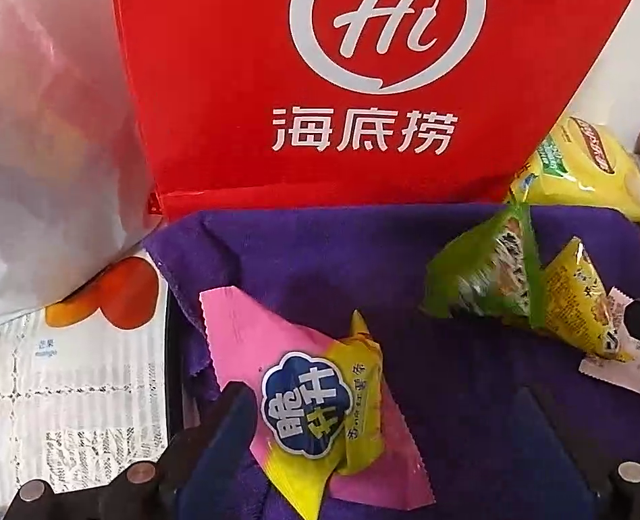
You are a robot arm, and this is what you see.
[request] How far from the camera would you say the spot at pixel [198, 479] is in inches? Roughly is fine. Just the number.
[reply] 3
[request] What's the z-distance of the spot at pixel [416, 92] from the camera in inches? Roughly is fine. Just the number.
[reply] 7
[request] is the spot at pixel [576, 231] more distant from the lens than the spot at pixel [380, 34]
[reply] yep
